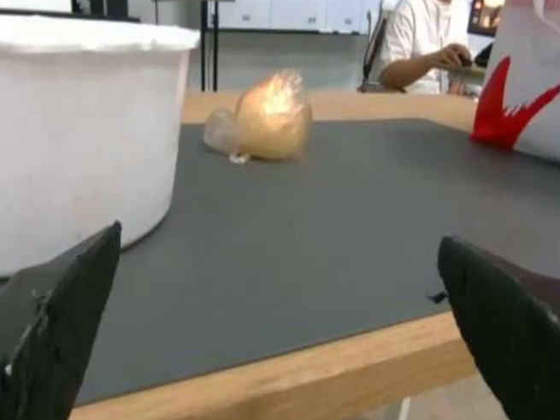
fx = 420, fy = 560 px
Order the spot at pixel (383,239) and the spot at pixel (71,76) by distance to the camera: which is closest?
The spot at pixel (71,76)

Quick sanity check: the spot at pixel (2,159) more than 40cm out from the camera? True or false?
False

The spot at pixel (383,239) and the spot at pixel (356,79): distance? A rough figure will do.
336cm

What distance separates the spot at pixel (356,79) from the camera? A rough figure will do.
352cm

